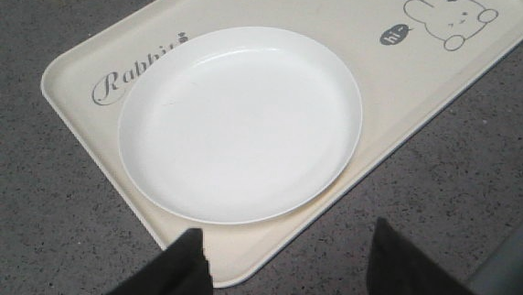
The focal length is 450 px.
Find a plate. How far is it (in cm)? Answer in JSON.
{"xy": [240, 125], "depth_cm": 35.4}
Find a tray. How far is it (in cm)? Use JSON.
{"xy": [417, 27], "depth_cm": 40.0}
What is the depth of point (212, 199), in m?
0.320
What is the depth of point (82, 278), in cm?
29.9
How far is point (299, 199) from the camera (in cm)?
31.1
